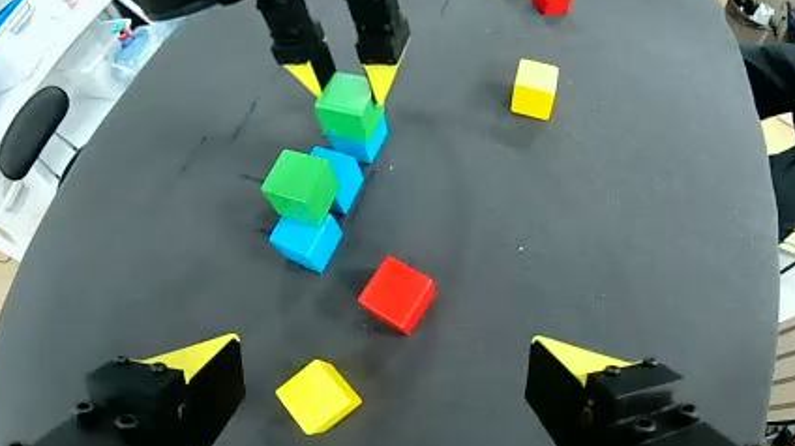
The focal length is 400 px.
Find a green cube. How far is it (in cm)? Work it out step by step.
Pixel: (300, 184)
Edges: (290, 217), (310, 156)
Apparent size = √((310 - 290)² + (217 - 156)²) = 64 px
True size ≈ 3.6 cm
Distance from the camera = focal length · true size / apparent size = 400 · 3.6 / 64 = 22.5 cm
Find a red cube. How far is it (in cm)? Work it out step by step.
Pixel: (396, 293)
Edges: (372, 278), (425, 311)
Apparent size = √((425 - 372)² + (311 - 278)²) = 62 px
True size ≈ 3.3 cm
Distance from the camera = focal length · true size / apparent size = 400 · 3.3 / 62 = 21.3 cm
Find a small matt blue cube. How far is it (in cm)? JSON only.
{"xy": [304, 244], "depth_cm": 22.6}
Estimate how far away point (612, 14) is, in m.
0.329
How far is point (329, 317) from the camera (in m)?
0.233
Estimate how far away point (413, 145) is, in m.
0.285
